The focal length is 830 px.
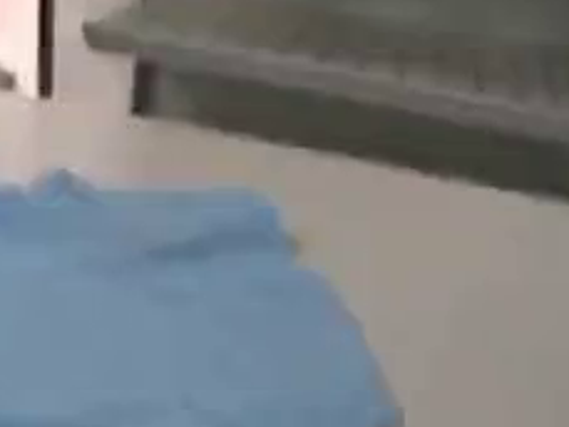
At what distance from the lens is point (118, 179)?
610 millimetres

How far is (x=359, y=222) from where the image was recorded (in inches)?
23.78

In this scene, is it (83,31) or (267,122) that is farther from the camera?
(267,122)

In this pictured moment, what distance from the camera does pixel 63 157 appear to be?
2.080 ft

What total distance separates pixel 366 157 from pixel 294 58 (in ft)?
1.356

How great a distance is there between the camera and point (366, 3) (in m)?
1.555

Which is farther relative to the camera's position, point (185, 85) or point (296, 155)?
point (185, 85)

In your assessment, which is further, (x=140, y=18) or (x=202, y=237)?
(x=140, y=18)

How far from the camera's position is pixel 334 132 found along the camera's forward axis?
1619 mm

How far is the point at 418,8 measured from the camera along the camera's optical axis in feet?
5.059

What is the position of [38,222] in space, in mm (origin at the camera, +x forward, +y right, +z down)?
(530, -161, 6)

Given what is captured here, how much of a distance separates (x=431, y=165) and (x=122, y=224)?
1.132 metres

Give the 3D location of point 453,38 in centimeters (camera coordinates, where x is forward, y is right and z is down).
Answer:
(149.4, 28.8, -29.9)

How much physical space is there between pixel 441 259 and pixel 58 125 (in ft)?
1.112

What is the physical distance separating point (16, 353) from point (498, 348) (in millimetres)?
268

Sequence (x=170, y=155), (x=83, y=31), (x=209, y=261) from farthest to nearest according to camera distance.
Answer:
(x=83, y=31), (x=170, y=155), (x=209, y=261)

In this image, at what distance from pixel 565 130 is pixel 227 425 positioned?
0.944 m

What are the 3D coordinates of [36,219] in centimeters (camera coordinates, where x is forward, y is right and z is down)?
(53.3, -16.4, 0.4)

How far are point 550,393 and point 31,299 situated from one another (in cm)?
28.6

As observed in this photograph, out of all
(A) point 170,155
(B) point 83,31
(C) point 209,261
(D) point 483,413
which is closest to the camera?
(D) point 483,413

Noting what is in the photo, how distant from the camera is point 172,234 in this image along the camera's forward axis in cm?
53.4

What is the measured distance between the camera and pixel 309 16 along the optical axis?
4.938 ft

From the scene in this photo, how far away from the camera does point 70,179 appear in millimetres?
581
